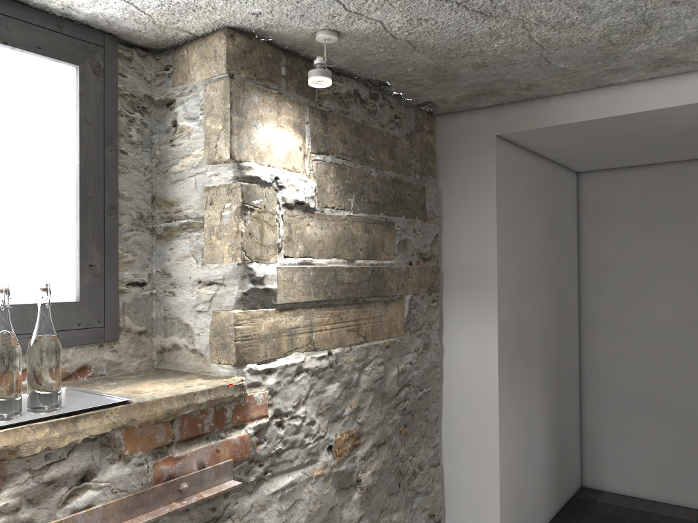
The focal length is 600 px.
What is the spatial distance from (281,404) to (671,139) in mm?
2307

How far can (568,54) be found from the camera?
2.13 metres

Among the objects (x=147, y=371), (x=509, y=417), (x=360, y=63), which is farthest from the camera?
(x=509, y=417)

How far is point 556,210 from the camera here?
352cm

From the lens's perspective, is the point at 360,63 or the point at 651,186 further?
the point at 651,186

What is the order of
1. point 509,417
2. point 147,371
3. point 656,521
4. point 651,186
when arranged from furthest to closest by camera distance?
point 651,186 → point 656,521 → point 509,417 → point 147,371

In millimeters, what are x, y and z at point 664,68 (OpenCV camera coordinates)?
(1192, -729, 2280)

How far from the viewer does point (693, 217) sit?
3.51 metres

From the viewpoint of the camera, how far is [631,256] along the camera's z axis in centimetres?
370

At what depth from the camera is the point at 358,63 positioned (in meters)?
2.20

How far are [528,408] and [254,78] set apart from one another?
7.04 ft

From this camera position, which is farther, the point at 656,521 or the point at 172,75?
the point at 656,521

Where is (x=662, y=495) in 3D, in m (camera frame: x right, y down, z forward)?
(1.86, 1.39, 3.59)

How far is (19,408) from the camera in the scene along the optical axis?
135 centimetres

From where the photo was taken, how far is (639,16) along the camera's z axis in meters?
1.81

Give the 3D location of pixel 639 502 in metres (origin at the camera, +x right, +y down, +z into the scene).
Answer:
(1.73, 1.43, 3.60)

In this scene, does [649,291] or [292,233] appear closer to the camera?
[292,233]

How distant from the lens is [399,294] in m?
2.60

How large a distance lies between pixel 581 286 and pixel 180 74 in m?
2.89

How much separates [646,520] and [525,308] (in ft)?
4.70

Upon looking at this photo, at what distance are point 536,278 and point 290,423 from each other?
1747 mm

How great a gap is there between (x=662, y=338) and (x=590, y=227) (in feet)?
2.59

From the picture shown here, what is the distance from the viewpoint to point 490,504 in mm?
2780
